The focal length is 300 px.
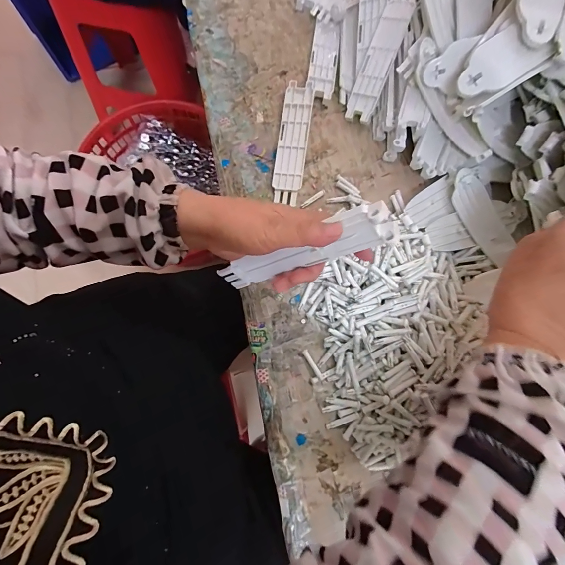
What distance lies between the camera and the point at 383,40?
42.7cm

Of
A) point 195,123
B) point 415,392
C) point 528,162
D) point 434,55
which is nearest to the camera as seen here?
point 415,392

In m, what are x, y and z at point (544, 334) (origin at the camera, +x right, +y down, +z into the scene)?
(0.201, 0.040, 0.230)

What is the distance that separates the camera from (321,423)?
1.135 feet

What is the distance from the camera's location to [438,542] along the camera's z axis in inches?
6.36

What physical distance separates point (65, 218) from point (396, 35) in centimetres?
48.1

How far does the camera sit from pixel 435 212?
0.409 m

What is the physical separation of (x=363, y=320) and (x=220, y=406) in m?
0.276

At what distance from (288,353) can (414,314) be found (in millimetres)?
151

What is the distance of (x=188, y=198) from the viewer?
0.251 metres

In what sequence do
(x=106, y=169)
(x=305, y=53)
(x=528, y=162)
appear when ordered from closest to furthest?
(x=106, y=169), (x=528, y=162), (x=305, y=53)

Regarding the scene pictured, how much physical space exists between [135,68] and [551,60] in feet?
4.983

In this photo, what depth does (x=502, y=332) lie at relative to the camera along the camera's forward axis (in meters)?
0.248

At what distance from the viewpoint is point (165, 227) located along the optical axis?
0.842 ft

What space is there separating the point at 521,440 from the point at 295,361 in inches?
8.57

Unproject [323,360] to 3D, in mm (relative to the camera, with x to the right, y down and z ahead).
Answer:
(49, 92, 356)

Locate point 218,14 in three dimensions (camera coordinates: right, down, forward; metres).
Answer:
(-0.102, -0.427, 0.478)

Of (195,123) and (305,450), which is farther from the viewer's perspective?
(195,123)

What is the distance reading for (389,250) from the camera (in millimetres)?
351

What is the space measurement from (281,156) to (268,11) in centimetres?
28.4

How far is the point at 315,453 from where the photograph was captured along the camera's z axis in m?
0.339

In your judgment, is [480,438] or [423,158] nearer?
[480,438]

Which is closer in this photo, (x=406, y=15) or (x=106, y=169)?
(x=106, y=169)
